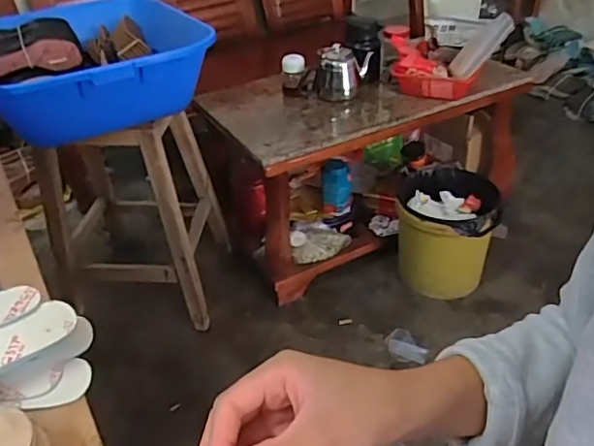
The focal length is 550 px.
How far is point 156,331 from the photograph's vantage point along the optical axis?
4.698 feet

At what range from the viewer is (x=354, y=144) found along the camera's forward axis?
1335 millimetres

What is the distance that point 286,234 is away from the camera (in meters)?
1.437

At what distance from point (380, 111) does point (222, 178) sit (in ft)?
1.495

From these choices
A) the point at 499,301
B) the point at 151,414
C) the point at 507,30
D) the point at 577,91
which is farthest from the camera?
the point at 577,91

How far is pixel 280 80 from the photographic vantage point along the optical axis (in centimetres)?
157.2

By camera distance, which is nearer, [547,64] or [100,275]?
[100,275]

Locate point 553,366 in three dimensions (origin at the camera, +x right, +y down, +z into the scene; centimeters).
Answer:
(17.2, 9.6, 37.1)

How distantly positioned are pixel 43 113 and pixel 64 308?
2.132 ft

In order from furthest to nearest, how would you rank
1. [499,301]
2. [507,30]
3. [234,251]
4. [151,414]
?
[234,251], [499,301], [507,30], [151,414]

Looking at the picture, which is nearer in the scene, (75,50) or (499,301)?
(75,50)

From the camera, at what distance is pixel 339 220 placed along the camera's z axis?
1.558 metres

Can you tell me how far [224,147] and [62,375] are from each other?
0.999m

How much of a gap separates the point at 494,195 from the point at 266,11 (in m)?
1.370

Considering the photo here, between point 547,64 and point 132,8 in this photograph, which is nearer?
point 132,8

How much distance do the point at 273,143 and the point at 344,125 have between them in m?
0.177

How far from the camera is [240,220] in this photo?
1.589 metres

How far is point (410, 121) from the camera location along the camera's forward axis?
1.363 metres

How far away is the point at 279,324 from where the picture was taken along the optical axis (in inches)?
56.32

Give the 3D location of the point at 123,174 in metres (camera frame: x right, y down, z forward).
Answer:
(-0.632, -0.178, 2.016)

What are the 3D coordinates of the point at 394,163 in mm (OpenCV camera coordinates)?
(312, -190, 1764)

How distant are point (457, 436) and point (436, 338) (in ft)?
3.378

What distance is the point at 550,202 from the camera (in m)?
1.910
